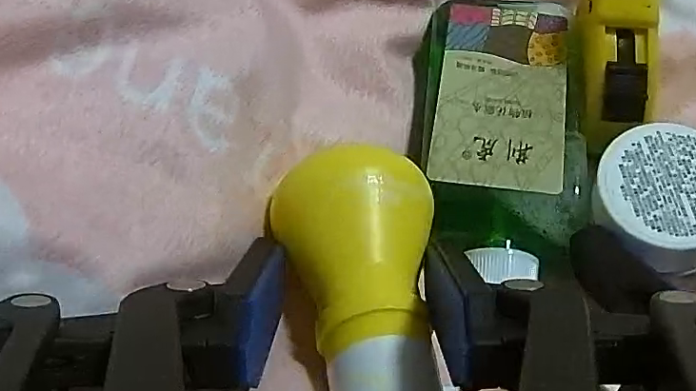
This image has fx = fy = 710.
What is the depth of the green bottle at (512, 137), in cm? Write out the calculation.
True size ~ 4.6 cm
Opposite edges: (414, 145), (580, 132)
Size in pixels = sqrt((580 - 414)**2 + (145 - 132)**2) = 167 px
Depth = focal length * true size / size in pixels = 710 * 4.6 / 167 = 19.6 cm
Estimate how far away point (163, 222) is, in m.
0.137
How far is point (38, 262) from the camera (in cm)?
10.1
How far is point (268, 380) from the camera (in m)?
0.125
